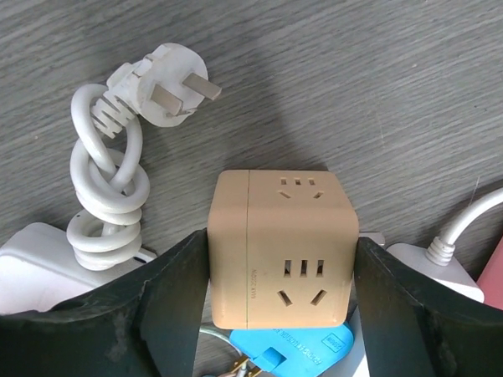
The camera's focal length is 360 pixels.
Q: 4 cm wide hole, the tan adapter seen at (284, 225) pass or not
A. Yes
B. No
A: B
Q: What's the depth of the tan adapter seen at (284, 225) in this frame?
A. 6 cm
B. 13 cm
A: B
